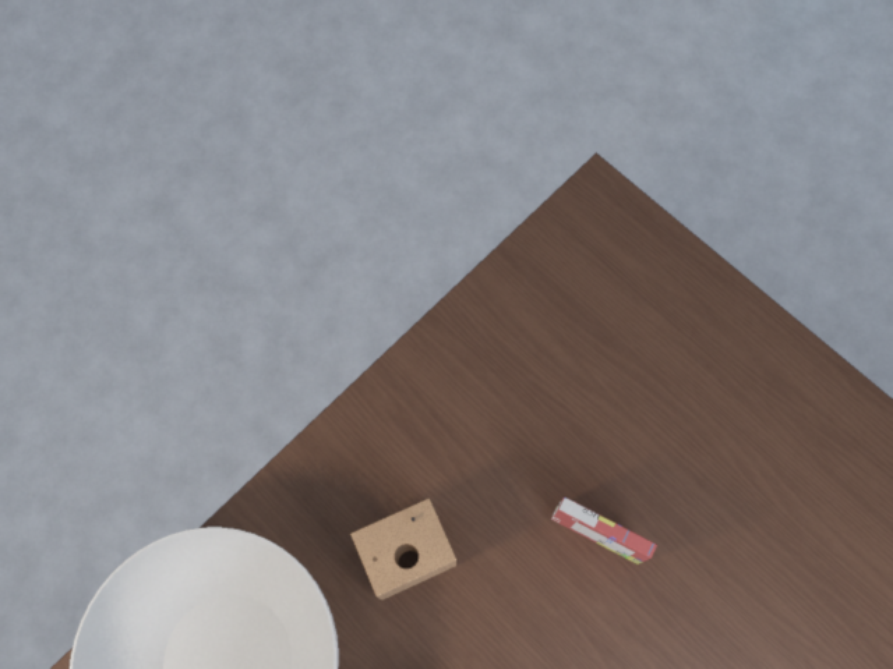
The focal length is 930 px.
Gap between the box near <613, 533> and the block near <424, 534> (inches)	4.4 in
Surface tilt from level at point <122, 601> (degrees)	67°
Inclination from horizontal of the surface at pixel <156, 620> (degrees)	37°
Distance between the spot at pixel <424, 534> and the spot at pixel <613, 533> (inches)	7.2 in
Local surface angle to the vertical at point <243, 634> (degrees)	90°
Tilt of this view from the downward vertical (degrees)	18°
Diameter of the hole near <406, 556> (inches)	1.0 in
